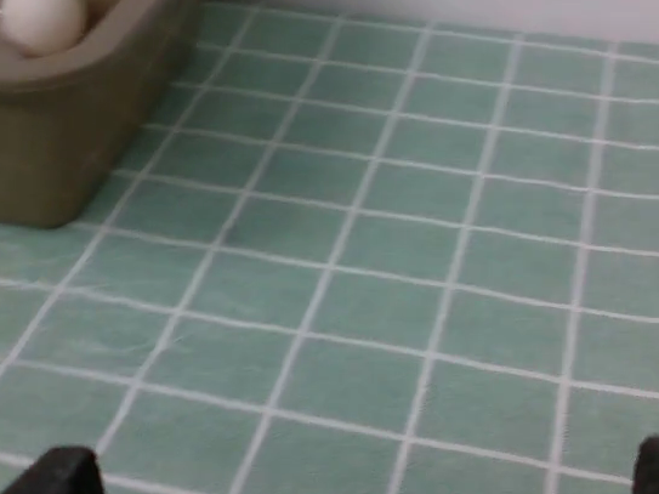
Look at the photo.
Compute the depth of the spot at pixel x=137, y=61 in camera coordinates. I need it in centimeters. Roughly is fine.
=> Close to 47 cm.
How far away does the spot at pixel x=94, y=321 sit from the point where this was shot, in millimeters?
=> 408 mm or so.
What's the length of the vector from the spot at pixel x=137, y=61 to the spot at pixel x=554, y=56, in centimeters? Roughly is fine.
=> ~22 cm
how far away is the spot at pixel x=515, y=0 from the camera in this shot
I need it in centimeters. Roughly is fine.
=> About 59 cm from the camera.
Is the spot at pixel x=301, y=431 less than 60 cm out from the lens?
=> yes
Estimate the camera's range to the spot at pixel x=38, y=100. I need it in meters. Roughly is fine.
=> 0.39 m from the camera.
